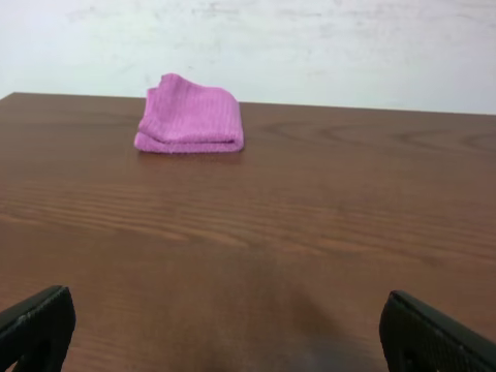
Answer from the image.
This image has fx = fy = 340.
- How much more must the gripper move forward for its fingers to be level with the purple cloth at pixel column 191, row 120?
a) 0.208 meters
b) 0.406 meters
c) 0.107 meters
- b)
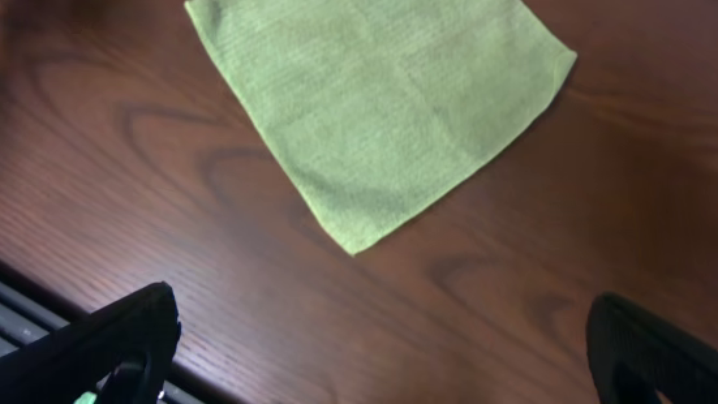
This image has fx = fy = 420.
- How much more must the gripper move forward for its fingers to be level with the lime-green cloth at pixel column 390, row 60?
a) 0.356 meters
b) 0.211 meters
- a)
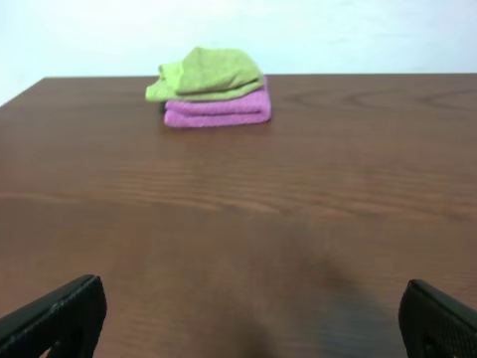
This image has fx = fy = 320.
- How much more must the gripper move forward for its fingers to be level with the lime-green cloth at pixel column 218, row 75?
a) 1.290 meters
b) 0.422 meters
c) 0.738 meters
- b)
